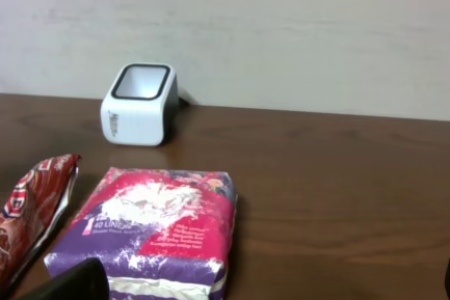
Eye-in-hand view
- L/R of the red packet @ (19, 230) w.r.t. gripper: left
- the red packet @ (19, 230) approach depth from the fingertips: 0.16 meters
